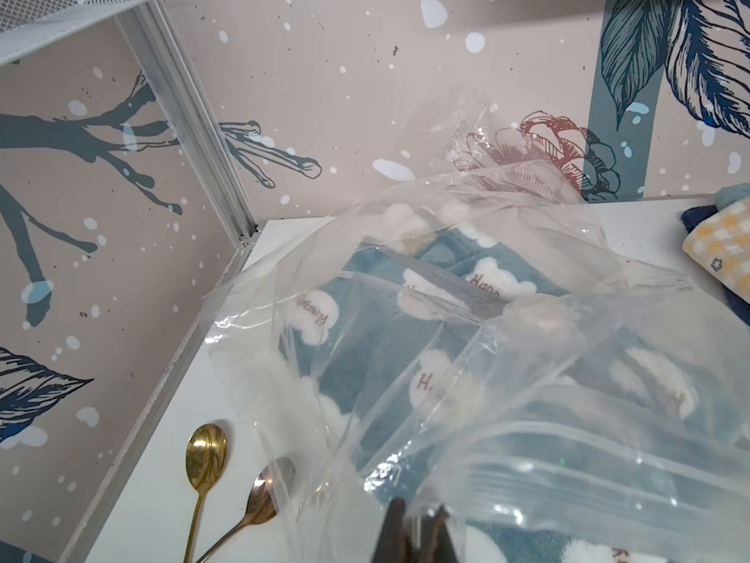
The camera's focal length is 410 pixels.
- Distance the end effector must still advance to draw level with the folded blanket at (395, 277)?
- 0.308 m.
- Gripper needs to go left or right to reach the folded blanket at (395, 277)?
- That's left.
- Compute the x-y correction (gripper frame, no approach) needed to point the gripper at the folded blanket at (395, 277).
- Move the gripper 0.013 m left and 0.098 m down.
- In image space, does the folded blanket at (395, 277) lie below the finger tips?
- No.
